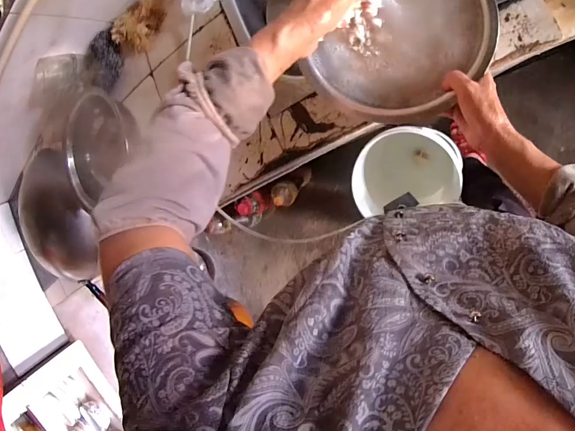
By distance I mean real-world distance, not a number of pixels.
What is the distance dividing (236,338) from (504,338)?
0.173 meters

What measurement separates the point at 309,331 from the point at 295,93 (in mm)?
417

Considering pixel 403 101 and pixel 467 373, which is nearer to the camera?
pixel 467 373

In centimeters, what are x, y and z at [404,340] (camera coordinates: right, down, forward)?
(6.9, 7.9, 20.5)

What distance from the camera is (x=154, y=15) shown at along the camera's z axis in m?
0.598

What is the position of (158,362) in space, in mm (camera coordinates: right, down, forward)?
(-83, 88, 197)

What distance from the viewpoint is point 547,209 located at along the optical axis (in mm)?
308

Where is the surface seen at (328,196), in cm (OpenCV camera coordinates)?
(16.2, -7.3, 141.2)

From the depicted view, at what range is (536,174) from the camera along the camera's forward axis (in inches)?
12.27

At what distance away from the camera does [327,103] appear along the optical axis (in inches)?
20.56

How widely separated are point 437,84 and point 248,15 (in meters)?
0.392

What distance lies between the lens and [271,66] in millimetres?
307

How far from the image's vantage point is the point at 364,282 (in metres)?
0.256

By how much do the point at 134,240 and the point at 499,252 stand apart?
0.290 meters

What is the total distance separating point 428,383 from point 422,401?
0.042 feet

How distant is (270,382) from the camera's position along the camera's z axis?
18.6 centimetres

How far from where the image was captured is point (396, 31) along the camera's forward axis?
0.397m

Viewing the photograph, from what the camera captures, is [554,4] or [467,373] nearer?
[467,373]

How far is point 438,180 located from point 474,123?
0.832m

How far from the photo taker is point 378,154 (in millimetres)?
1426
